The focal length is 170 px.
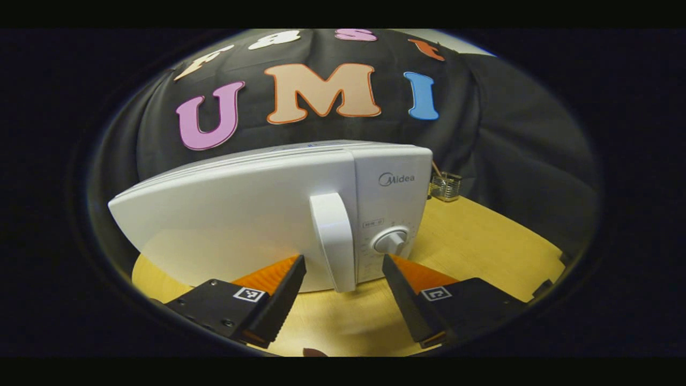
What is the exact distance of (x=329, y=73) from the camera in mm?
400

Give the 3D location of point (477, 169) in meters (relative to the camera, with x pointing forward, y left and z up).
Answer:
(0.642, -0.654, 0.164)

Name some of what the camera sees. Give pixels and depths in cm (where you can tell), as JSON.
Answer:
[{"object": "wooden worktop", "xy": [482, 236], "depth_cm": 29.2}, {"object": "microwave", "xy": [268, 214], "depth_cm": 12.2}, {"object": "small glass jar", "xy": [445, 185]}, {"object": "round knob", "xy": [390, 241], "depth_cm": 16.0}]

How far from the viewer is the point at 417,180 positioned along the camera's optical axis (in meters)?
0.14

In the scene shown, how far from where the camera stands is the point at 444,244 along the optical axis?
0.29m

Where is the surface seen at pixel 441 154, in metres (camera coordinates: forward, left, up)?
(0.610, -0.406, 0.211)

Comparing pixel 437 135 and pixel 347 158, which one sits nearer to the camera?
pixel 347 158

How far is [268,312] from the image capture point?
0.06 metres

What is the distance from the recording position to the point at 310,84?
411 millimetres

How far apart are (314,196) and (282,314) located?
95mm

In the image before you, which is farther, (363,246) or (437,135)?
(437,135)

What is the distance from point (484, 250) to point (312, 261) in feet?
1.11

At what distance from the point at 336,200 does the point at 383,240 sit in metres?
0.07

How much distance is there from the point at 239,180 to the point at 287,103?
1.533 feet

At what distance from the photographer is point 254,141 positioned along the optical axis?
46.5 cm

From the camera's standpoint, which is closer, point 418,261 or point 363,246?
point 363,246

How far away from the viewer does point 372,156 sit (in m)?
0.12

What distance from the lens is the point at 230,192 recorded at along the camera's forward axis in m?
0.11
